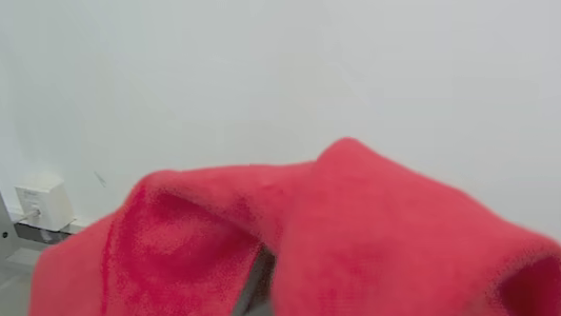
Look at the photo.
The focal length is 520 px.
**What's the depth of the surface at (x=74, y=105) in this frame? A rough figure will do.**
92 centimetres.

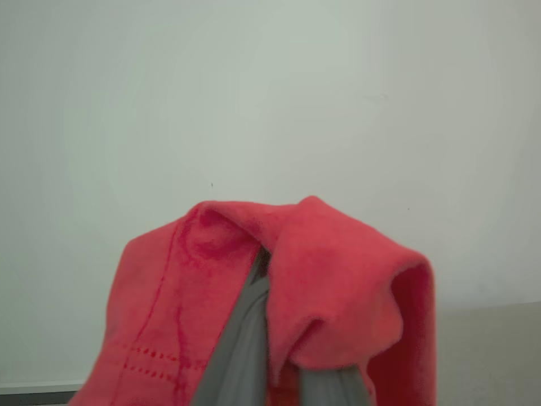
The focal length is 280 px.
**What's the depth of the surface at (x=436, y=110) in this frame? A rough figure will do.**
71 centimetres.

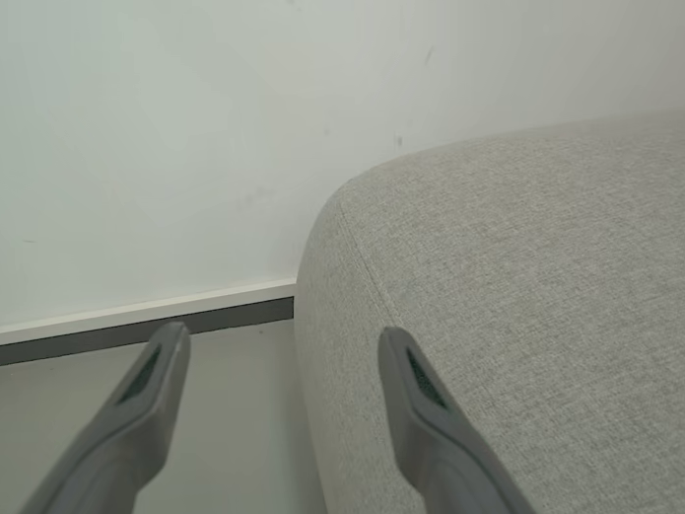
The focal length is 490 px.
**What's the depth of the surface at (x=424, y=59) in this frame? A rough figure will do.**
57 centimetres.

